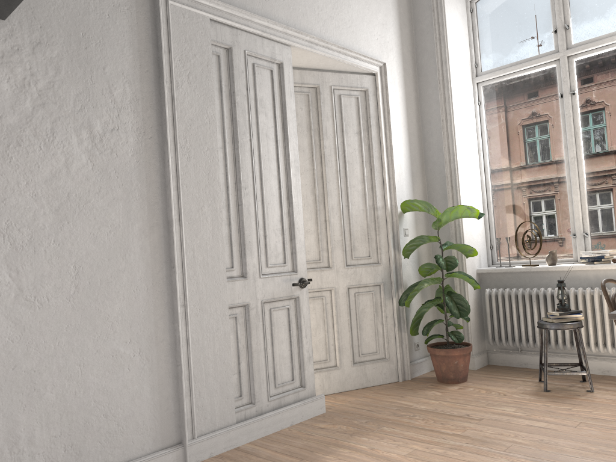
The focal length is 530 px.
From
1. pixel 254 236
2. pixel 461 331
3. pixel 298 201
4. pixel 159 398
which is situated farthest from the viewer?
pixel 461 331

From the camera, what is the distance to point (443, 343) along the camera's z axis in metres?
4.91

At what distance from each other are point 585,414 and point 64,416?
3.22 m

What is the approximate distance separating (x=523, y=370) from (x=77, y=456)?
3.84 metres

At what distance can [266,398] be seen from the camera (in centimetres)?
368

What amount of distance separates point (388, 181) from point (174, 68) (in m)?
2.29

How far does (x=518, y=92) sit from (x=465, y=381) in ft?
9.27

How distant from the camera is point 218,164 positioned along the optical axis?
11.5 ft

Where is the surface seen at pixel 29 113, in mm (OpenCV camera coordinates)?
(-1399, -611, 2682)

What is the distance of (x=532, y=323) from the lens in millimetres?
4828

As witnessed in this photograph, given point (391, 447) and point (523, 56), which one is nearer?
point (391, 447)

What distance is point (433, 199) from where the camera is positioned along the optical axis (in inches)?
210

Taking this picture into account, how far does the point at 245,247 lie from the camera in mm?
3642

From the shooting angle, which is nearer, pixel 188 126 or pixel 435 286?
pixel 188 126

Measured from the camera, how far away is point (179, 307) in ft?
10.5

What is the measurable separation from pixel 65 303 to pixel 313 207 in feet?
7.70

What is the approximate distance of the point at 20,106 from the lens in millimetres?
2654

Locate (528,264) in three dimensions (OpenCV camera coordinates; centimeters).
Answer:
(206, 27, 498)

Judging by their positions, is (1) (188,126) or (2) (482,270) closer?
(1) (188,126)

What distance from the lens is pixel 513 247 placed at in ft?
17.4

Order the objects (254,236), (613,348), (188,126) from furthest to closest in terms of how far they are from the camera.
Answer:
(613,348), (254,236), (188,126)

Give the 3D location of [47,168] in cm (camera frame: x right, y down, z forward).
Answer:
(-133, -34, 272)

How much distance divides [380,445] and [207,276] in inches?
58.8
